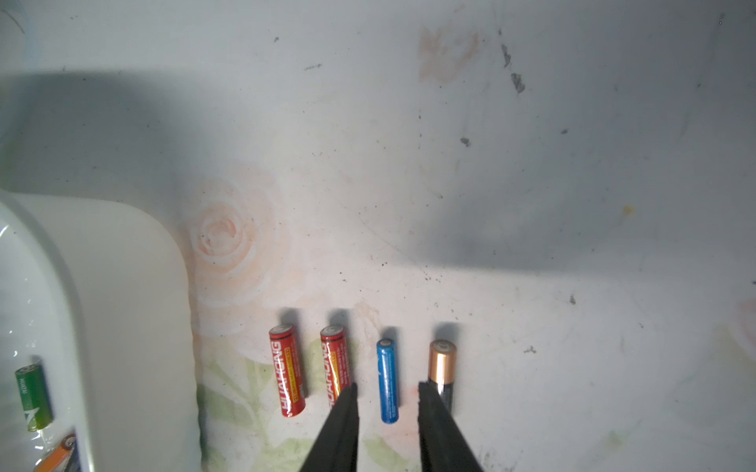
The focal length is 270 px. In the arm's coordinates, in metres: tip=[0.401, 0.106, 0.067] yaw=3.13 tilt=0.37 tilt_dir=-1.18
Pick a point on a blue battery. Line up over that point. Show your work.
Blue battery: pixel (387, 358)
Where the gripper would land: (394, 324)
Error right in the image ~ -0.003 m
Error up in the image ~ -0.015 m
Image right, in the arm's axes = (cos(yaw), sin(yaw)) = (cos(3.13), sin(3.13)) = (-1.000, 0.012)
Image up, in the arm's axes = (-sin(yaw), cos(yaw)) = (-0.012, -1.000)
Move = error right * image right + error up * image up = -0.003 * (-1.000, 0.012) + (-0.015) * (-0.012, -1.000) = (0.003, 0.015) m
Target = tip + move = (0.401, 0.106) + (0.003, 0.015) = (0.404, 0.121) m
Length of the move = sqrt(0.003**2 + 0.015**2) = 0.015 m
Already lined up (within 0.02 m)? 0.015 < 0.02, so yes
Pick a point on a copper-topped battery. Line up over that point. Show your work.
Copper-topped battery: pixel (442, 361)
Where the gripper would land: (394, 324)
Error right in the image ~ 0.026 m
Error up in the image ~ -0.012 m
Image right, in the arm's axes = (cos(yaw), sin(yaw)) = (cos(3.13), sin(3.13)) = (-1.000, 0.012)
Image up, in the arm's axes = (-sin(yaw), cos(yaw)) = (-0.012, -1.000)
Move = error right * image right + error up * image up = 0.026 * (-1.000, 0.012) + (-0.012) * (-0.012, -1.000) = (-0.026, 0.012) m
Target = tip + move = (0.401, 0.106) + (-0.026, 0.012) = (0.375, 0.118) m
Length of the move = sqrt((-0.026)**2 + 0.012**2) = 0.029 m
Already lined up (within 0.02 m)? 0.029 >= 0.02, so no
